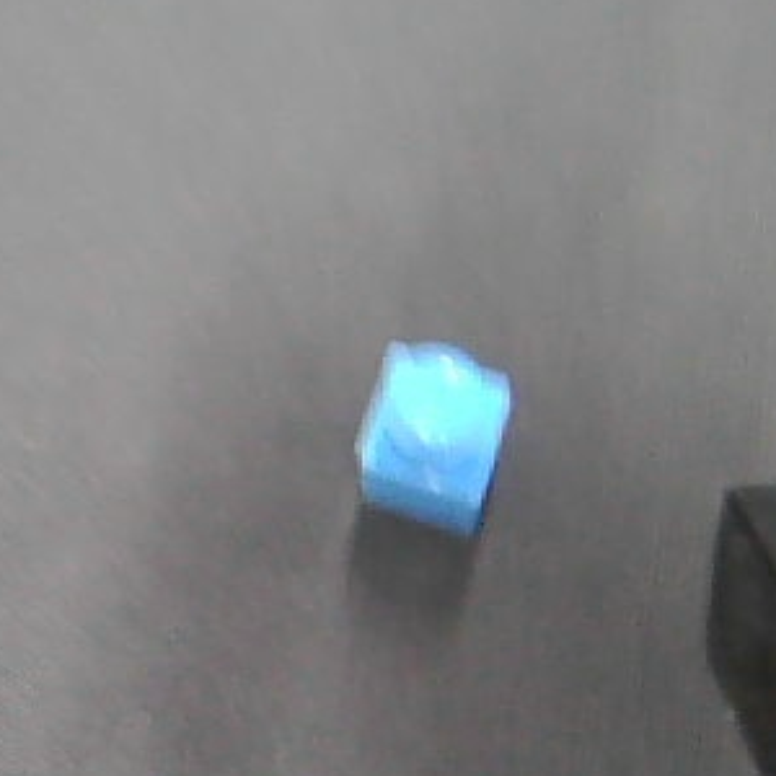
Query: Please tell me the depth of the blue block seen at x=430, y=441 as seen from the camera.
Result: 0.298 metres, roughly.
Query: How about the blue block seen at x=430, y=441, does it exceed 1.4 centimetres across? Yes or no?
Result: Yes
